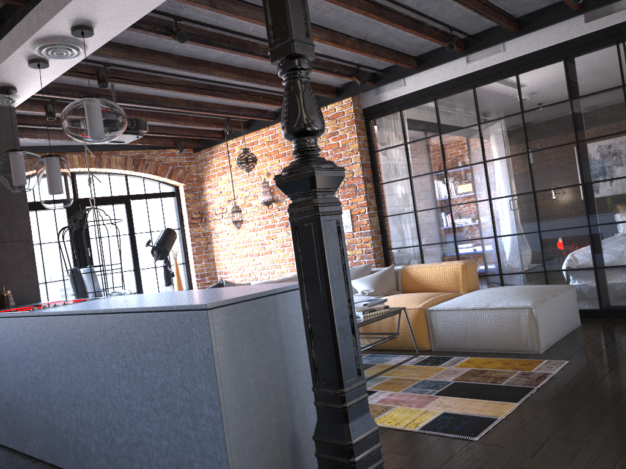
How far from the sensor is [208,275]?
7990 mm

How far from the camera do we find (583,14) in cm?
464

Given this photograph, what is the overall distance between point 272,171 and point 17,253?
3.44 m

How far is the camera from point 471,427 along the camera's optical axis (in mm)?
2635

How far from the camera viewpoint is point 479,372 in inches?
140

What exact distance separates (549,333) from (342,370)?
264 centimetres

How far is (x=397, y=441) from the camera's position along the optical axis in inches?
103

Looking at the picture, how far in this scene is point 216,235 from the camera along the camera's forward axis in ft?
25.8

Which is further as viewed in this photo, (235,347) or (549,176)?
(549,176)

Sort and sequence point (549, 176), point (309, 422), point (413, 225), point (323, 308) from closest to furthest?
point (323, 308) → point (309, 422) → point (549, 176) → point (413, 225)

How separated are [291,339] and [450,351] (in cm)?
245

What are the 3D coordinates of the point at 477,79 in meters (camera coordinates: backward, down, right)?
(-5.30, -1.55, 1.60)

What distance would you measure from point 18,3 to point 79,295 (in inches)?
131

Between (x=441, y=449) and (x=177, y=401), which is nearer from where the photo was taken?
(x=177, y=401)

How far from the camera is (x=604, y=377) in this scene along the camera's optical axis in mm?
3124

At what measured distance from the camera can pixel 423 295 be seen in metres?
4.81

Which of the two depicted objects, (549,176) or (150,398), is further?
(549,176)

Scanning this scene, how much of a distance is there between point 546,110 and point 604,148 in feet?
2.03

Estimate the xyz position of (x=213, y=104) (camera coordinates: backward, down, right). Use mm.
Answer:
(-6110, -1504, -1120)

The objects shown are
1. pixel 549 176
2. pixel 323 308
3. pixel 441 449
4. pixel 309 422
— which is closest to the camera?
pixel 323 308

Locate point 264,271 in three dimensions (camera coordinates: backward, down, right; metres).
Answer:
(-7.27, 0.45, -0.65)

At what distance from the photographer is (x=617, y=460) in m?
2.10

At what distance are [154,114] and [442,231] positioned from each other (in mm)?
3440
